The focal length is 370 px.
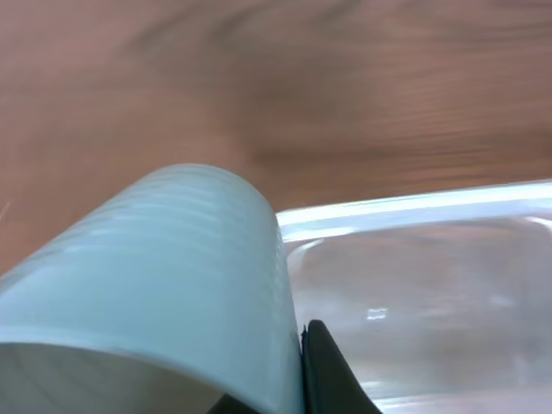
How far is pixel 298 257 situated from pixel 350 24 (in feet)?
0.831

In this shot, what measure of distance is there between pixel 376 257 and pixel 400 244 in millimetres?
27

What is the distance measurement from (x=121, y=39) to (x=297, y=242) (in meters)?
0.287

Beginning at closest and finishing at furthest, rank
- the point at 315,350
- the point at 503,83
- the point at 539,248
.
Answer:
the point at 315,350 < the point at 539,248 < the point at 503,83

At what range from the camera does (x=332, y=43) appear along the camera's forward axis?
1.294 ft

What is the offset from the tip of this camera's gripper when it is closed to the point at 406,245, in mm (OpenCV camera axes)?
(124, 4, 263)

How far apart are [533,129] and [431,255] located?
0.563ft

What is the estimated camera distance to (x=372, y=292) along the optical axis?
353 mm

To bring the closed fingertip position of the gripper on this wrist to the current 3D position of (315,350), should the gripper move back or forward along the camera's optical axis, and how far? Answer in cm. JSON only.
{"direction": "back", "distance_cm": 2.0}

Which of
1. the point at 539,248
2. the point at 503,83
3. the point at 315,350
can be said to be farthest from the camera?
the point at 503,83

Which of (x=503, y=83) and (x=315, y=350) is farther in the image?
(x=503, y=83)

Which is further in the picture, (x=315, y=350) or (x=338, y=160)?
(x=338, y=160)

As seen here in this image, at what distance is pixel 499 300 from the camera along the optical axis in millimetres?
346

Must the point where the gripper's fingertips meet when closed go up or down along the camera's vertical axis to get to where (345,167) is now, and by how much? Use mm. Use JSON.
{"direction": "up", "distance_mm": 74}

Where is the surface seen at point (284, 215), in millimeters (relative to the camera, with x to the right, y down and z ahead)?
(9, 9, 369)

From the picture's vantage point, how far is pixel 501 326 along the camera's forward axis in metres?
0.342

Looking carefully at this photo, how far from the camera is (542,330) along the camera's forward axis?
0.340 m

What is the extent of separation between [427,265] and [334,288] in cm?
9.3

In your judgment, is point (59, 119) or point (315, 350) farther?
point (59, 119)

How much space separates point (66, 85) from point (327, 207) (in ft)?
0.995

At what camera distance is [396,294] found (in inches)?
13.84

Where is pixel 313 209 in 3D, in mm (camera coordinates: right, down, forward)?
(37, 3, 368)

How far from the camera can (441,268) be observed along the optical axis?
0.353 metres

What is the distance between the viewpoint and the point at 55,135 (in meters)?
0.393

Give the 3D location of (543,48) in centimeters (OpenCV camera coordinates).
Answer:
(28.6, -16.9, 38.5)

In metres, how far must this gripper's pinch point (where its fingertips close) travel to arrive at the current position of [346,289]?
0.272

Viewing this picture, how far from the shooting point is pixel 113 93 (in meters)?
0.397
